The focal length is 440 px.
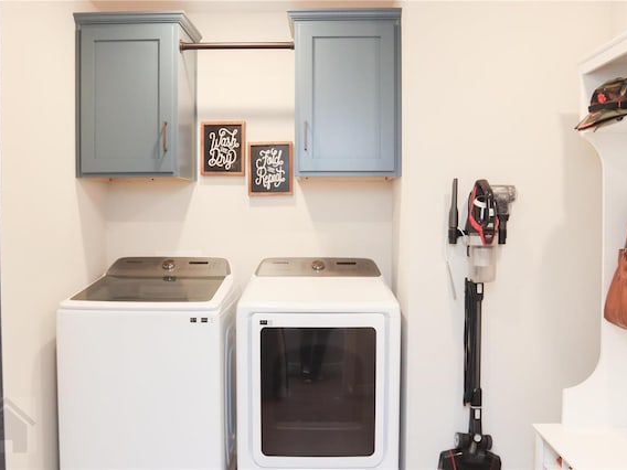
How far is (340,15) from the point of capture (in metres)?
2.09

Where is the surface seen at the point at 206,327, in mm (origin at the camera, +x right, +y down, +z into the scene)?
(-459, 397, 1882)

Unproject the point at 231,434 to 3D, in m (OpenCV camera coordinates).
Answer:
(-0.40, 0.97, 2.14)

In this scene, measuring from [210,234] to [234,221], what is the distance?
16 centimetres

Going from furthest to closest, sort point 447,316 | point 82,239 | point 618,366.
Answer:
point 82,239 > point 447,316 > point 618,366

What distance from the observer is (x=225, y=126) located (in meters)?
2.47

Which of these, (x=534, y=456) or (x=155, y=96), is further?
(x=155, y=96)

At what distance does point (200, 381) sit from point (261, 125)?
4.58 feet

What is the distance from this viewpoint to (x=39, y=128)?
1.91 m

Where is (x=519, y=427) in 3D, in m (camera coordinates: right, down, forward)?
(0.91, 0.85, 1.93)

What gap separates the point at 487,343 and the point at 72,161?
7.06 ft

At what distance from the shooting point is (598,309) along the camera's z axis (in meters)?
1.93

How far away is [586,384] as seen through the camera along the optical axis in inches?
65.1

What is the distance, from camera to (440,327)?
6.28ft

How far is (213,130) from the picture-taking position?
2.47m

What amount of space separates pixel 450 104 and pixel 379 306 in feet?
3.02

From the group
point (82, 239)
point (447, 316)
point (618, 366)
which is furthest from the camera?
point (82, 239)

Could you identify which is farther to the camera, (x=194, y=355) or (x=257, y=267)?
(x=257, y=267)

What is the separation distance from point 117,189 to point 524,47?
86.4 inches

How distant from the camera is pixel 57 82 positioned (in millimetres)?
2048

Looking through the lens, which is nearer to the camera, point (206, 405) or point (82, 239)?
point (206, 405)

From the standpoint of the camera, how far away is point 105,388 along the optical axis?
1880mm

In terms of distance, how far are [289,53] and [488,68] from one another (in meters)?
1.10
